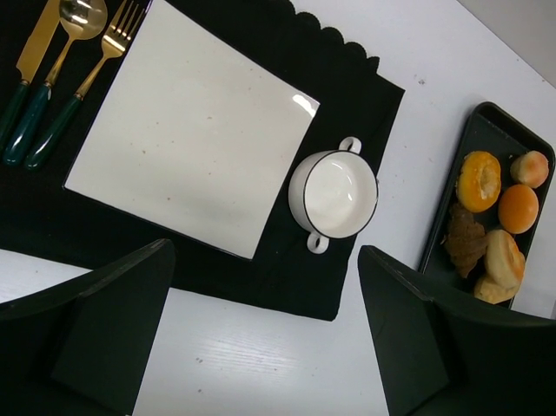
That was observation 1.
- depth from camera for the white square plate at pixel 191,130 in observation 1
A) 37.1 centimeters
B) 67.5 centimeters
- A
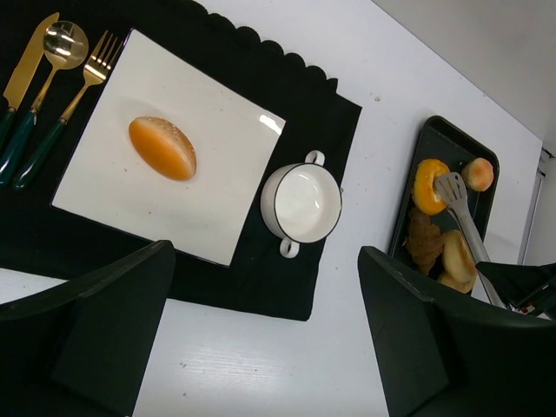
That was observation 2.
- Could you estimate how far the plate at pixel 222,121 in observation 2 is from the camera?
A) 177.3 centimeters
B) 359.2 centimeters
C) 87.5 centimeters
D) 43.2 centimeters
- D
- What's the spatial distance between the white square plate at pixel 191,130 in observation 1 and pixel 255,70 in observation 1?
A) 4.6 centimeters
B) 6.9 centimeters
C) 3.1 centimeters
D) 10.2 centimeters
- D
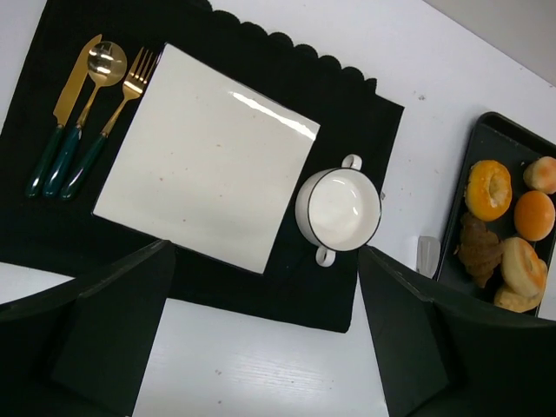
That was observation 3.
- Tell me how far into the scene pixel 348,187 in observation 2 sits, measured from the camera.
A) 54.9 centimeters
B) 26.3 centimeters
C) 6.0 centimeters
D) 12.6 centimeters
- A
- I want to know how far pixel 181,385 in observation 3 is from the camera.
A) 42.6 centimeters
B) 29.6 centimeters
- A
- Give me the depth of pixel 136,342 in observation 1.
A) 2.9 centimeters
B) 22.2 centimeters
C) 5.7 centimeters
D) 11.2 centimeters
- D
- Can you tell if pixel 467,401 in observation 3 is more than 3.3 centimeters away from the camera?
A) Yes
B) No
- A
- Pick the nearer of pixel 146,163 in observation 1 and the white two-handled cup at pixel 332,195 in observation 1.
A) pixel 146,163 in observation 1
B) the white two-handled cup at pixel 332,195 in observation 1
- A
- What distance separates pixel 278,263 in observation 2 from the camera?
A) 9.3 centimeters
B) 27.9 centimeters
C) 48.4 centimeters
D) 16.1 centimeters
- C
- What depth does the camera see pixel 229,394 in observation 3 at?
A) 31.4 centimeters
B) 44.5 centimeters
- B
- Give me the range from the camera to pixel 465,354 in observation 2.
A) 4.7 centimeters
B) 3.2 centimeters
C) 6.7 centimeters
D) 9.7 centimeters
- C
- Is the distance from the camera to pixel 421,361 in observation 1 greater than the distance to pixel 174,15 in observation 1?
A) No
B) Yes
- A
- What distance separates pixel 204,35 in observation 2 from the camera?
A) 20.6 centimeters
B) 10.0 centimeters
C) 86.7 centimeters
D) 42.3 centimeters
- D
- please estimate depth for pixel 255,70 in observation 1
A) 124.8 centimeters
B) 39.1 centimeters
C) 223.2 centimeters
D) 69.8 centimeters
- B
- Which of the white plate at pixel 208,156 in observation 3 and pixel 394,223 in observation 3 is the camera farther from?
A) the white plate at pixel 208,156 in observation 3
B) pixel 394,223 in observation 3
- B
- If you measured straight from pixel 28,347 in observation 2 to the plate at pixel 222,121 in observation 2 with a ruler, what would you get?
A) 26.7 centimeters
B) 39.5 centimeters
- B
